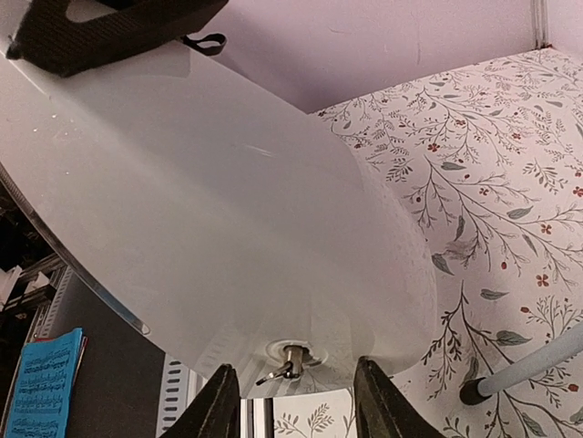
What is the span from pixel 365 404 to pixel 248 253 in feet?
0.19

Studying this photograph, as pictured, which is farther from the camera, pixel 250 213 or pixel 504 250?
pixel 504 250

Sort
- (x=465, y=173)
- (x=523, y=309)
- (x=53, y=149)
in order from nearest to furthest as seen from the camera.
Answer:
(x=53, y=149) → (x=523, y=309) → (x=465, y=173)

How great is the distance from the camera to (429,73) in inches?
24.18

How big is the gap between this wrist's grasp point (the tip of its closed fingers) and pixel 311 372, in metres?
0.009

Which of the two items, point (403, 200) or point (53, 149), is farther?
point (403, 200)

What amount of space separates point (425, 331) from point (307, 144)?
0.246 ft

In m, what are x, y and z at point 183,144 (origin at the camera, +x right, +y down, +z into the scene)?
(-0.025, -0.017, 0.068)

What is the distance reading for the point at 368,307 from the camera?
0.269 ft

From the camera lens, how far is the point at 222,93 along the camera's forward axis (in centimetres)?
9.0

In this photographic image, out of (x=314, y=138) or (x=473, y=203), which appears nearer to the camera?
(x=314, y=138)

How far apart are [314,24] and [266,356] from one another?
24.42 inches

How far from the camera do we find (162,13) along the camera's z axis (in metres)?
0.07

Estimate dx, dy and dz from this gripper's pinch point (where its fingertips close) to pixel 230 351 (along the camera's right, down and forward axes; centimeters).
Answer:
(-2.3, -0.7, 0.4)

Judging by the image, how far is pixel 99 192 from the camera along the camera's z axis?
6.5 cm

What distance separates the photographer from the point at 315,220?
0.272 feet

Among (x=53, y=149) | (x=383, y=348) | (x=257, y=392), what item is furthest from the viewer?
(x=257, y=392)

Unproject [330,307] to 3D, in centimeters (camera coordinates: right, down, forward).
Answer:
(1.0, 2.4, 8.0)

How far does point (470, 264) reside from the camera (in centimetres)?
26.1

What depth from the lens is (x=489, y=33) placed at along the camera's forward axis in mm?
536

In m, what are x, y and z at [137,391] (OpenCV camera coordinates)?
(-0.182, 0.203, 0.293)

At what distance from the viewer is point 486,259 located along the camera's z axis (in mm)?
256

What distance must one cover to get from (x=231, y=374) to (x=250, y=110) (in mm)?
83

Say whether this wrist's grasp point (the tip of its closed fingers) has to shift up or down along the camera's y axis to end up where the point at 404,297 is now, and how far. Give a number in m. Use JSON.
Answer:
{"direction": "up", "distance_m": 0.027}

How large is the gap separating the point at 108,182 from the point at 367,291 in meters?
0.07

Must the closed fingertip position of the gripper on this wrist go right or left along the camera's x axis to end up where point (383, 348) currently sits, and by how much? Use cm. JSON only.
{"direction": "right", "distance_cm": 2.8}
